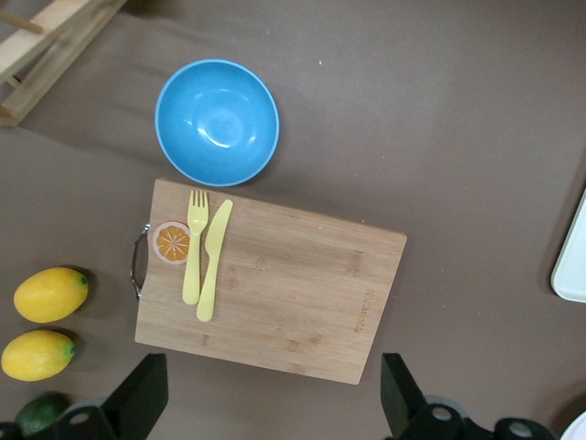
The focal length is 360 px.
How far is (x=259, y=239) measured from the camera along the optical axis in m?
0.471

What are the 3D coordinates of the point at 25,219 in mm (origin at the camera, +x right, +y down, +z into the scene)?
(-350, -1, 476)

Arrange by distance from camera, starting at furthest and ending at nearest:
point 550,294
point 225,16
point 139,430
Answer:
point 550,294, point 225,16, point 139,430

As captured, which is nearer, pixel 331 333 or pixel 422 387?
pixel 331 333

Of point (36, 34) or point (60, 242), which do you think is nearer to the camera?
point (36, 34)

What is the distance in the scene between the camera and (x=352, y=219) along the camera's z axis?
1.569 ft

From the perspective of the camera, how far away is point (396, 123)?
44.7 cm

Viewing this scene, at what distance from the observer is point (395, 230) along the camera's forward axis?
479 mm

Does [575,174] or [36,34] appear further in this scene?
[575,174]

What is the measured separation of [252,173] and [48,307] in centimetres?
30.7

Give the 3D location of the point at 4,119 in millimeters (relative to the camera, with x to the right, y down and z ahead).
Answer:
(-330, -115, 417)

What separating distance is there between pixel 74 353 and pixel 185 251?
0.246 m

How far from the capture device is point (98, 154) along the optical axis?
456mm

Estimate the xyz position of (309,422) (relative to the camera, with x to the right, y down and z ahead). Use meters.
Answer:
(0.026, 0.317, 0.560)

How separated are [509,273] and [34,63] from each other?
658 mm

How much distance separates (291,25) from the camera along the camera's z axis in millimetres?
419

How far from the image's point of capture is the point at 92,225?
18.85 inches

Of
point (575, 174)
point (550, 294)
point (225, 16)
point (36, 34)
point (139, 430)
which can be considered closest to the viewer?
point (139, 430)

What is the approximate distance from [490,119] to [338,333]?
343 mm

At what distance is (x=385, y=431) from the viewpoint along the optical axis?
566 millimetres

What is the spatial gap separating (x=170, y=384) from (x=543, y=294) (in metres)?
0.560

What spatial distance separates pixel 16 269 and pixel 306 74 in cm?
46.4

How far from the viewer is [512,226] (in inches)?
18.96
